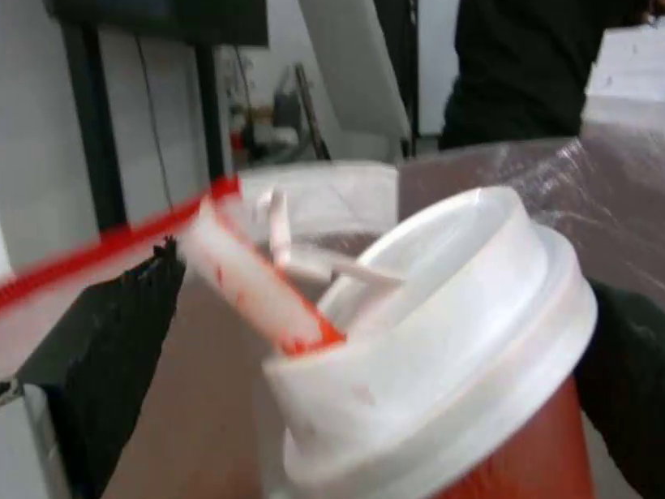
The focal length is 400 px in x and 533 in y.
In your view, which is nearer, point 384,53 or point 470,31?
point 470,31

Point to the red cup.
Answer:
(447, 354)

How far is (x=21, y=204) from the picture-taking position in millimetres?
646

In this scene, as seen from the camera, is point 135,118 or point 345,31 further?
point 345,31

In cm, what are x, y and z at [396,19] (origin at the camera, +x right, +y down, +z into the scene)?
(23.1, -62.8, 145.5)

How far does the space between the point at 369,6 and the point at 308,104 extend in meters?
1.15

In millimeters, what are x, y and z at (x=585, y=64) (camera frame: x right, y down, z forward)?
(490, -268, 780)

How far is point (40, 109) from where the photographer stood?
2.217 ft

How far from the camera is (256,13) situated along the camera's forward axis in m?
1.22

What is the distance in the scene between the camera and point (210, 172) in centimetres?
121.8

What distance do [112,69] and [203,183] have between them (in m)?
0.42

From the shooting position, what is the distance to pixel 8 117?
2.038ft

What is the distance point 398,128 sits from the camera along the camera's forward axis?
162.5cm

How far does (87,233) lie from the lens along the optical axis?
2.584 ft

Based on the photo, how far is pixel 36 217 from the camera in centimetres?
67.4

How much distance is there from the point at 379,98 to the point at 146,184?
985 mm

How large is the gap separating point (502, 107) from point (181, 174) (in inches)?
31.11

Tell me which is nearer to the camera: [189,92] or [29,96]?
[29,96]
